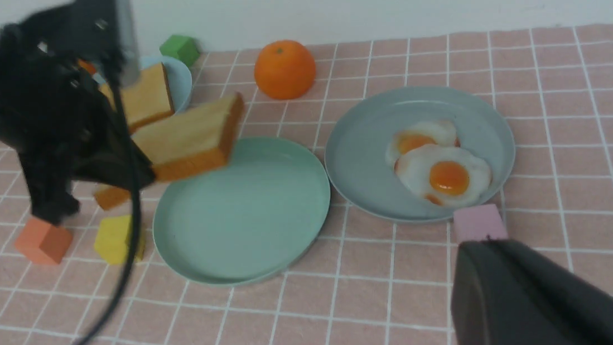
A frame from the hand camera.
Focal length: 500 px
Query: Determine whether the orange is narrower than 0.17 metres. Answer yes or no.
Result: Yes
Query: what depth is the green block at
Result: Somewhere near 0.716 metres.
